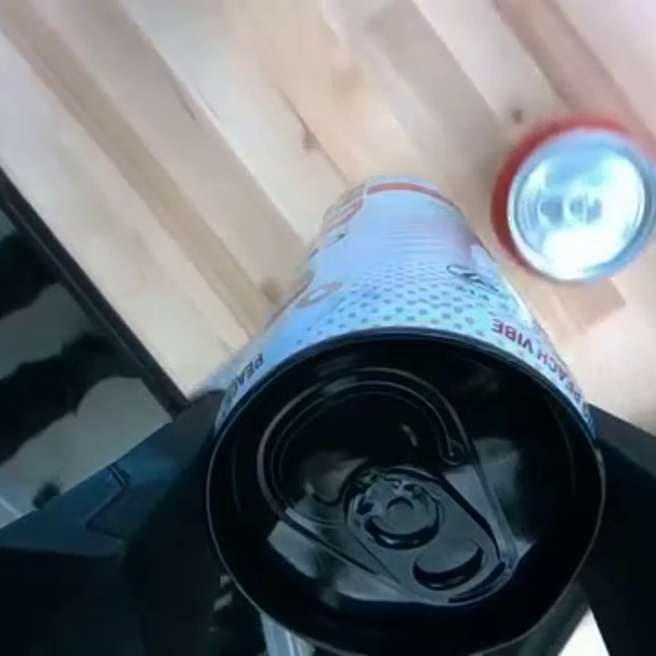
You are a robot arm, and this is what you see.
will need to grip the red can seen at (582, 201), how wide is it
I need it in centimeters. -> Around 5.8 centimeters across.
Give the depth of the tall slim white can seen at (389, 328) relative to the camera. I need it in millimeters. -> I'd estimate 75 millimeters.
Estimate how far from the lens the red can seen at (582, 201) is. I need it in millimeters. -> Looks like 216 millimeters.
